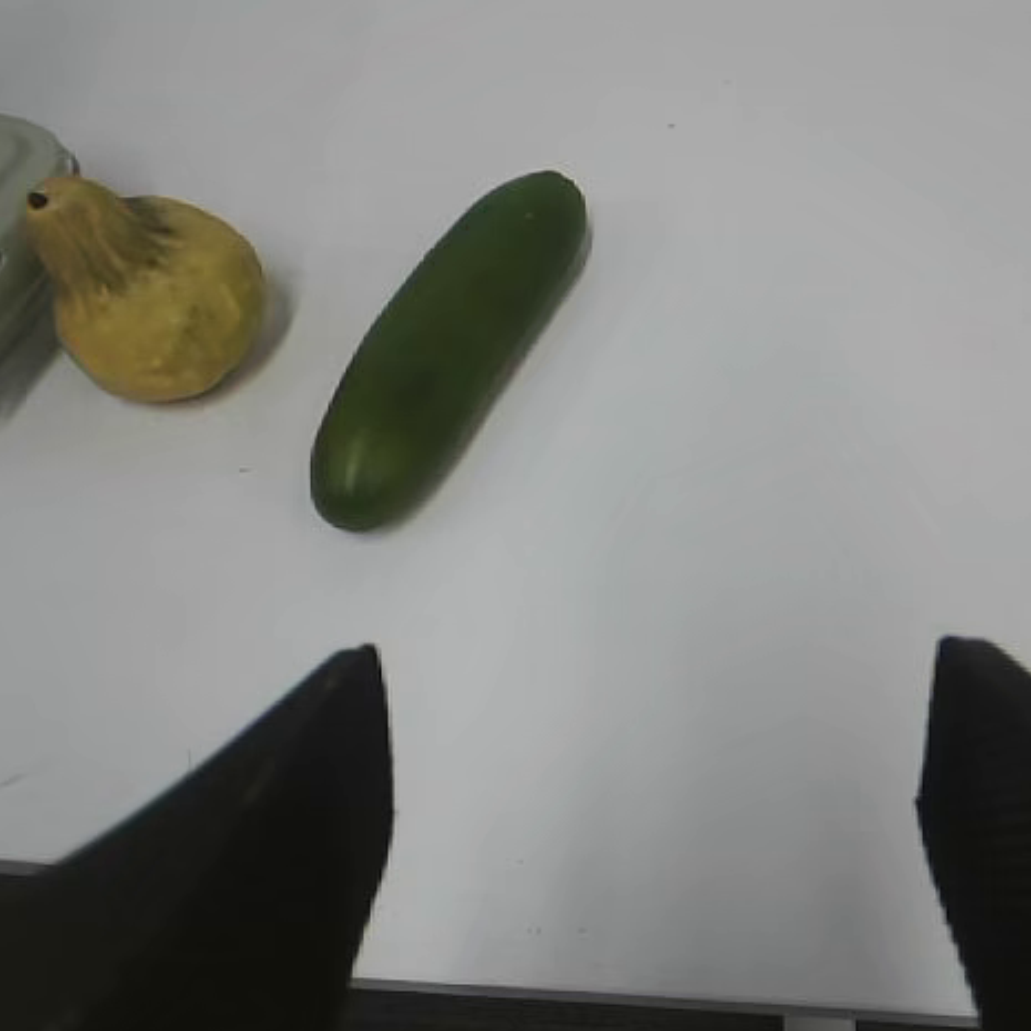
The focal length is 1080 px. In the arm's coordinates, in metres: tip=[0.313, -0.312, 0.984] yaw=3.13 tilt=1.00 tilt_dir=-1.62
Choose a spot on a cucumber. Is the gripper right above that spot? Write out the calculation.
Cucumber: pixel (446, 346)
Spot straight below the gripper: (599, 1010)
Offset right in the image ≈ -0.059 m
Offset up in the image ≈ 0.212 m
Image right, in the arm's axes = (cos(yaw), sin(yaw)) = (cos(3.13), sin(3.13)) = (-1.000, 0.012)
Image up, in the arm's axes = (-sin(yaw), cos(yaw)) = (-0.012, -1.000)
Move = offset right × image right + offset up × image up = -0.059 × (-1.000, 0.012) + 0.212 × (-0.012, -1.000) = (0.056, -0.213) m
Target = tip + move = (0.313, -0.312) + (0.056, -0.213) = (0.369, -0.525) m
Distance to move = √(0.056² + (-0.213)²) = 0.220 m
Lined up (within 0.02 m)? 0.220 ≥ 0.02, so no
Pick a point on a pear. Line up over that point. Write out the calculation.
Pear: pixel (156, 298)
Spot straight below the gripper: (599, 1010)
Offset right in the image ≈ -0.158 m
Offset up in the image ≈ 0.219 m
Image right, in the arm's axes = (cos(yaw), sin(yaw)) = (cos(3.13), sin(3.13)) = (-1.000, 0.012)
Image up, in the arm's axes = (-sin(yaw), cos(yaw)) = (-0.012, -1.000)
Move = offset right × image right + offset up × image up = -0.158 × (-1.000, 0.012) + 0.219 × (-0.012, -1.000) = (0.155, -0.221) m
Target = tip + move = (0.313, -0.312) + (0.155, -0.221) = (0.468, -0.533) m
Distance to move = √(0.155² + (-0.221)²) = 0.270 m
Lined up to begin with (within 0.02 m)? 0.270 ≥ 0.02, so no
